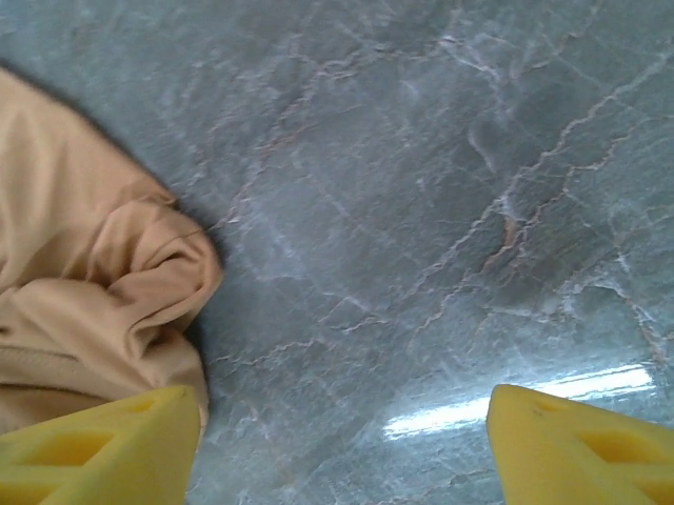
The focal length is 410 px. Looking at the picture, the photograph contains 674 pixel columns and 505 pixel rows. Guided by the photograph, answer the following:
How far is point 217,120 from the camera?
0.133 metres

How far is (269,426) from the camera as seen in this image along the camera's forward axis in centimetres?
16.4

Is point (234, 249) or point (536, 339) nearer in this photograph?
point (536, 339)

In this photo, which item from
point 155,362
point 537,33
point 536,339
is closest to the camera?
point 537,33

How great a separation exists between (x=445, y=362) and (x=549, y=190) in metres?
0.059

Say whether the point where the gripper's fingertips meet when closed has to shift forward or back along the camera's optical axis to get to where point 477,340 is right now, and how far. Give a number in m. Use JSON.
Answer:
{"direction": "forward", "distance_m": 0.030}

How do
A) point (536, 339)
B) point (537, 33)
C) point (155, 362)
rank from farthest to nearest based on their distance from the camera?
point (155, 362) → point (536, 339) → point (537, 33)

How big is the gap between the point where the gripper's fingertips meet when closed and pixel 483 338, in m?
0.052

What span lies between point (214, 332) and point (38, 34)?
5.02 inches

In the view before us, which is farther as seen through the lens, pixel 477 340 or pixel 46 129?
pixel 46 129

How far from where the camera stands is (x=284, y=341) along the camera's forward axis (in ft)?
0.488

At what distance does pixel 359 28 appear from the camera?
11.0 centimetres

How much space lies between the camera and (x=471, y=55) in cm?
10.3

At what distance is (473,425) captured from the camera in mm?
131

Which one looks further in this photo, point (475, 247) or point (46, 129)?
point (46, 129)

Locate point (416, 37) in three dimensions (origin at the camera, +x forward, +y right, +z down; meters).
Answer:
(0.106, 0.019, -0.055)

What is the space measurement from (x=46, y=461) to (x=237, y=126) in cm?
9.9

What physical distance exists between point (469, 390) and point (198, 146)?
11.9 cm

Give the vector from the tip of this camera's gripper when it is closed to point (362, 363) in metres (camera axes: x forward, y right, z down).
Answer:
(0.046, 0.007, 0.004)

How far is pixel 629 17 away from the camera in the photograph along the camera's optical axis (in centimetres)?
9.0

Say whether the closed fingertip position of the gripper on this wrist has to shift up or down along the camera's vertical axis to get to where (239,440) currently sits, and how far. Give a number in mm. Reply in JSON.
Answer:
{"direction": "down", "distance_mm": 45}

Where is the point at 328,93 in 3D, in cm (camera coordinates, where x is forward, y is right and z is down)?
(11.8, -0.4, -4.5)

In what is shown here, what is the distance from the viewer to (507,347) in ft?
0.395

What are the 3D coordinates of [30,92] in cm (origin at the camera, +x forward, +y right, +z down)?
(15.2, -11.6, -5.9)

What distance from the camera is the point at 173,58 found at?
0.133 meters

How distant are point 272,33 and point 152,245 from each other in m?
0.080

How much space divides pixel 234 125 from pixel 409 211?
0.205 feet
